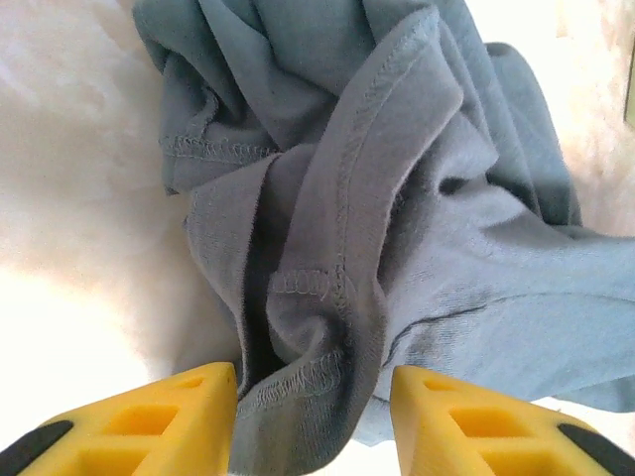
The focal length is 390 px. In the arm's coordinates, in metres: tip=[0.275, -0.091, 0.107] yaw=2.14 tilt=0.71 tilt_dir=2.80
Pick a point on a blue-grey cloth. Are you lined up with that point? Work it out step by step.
Blue-grey cloth: pixel (382, 222)
Going straight down, the gripper lands at: (314, 383)
Offset right in the image ≈ 0.007 m
Offset up in the image ≈ 0.038 m
Image right, in the arm's axes = (cos(yaw), sin(yaw)) = (cos(2.14), sin(2.14)) = (-0.539, 0.842)
Image up, in the arm's axes = (-sin(yaw), cos(yaw)) = (-0.842, -0.539)
Move = offset right × image right + offset up × image up = 0.007 × (-0.539, 0.842) + 0.038 × (-0.842, -0.539) = (-0.036, -0.015) m
New position = tip + move = (0.275, -0.091) + (-0.036, -0.015) = (0.239, -0.106) m
Length of the move = √((-0.036)² + (-0.015)²) = 0.039 m
Lined up (within 0.02 m)? 0.039 ≥ 0.02, so no
